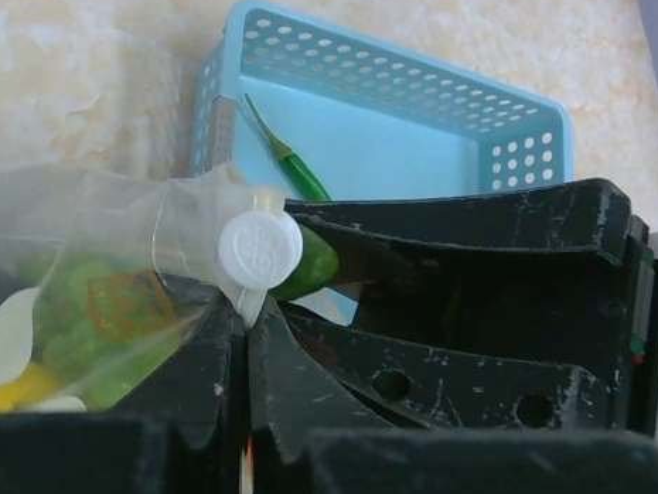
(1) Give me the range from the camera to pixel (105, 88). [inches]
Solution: approximately 15.0 inches
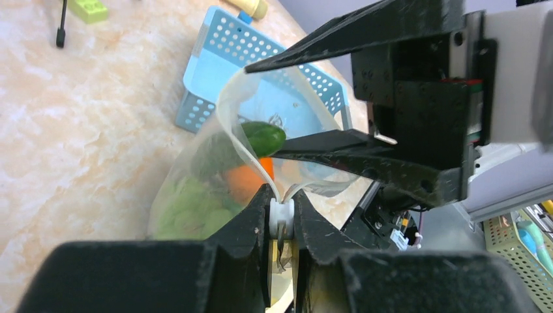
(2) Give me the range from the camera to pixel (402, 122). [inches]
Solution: approximately 6.6 inches
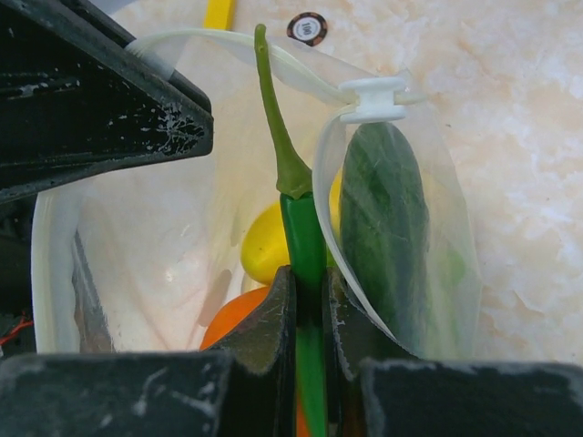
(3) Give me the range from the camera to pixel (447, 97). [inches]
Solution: approximately 13.1 inches
